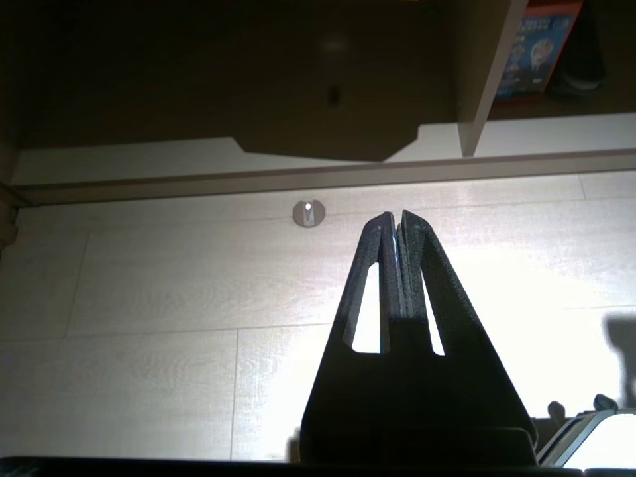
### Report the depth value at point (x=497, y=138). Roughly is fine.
71 cm

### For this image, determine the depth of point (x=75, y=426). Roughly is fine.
69 cm

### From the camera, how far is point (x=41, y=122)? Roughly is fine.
84 cm

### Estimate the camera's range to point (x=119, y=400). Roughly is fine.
70 cm

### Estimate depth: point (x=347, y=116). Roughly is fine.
76 cm

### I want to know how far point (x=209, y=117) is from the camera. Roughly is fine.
80 cm

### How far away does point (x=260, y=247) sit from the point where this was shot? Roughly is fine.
77 cm

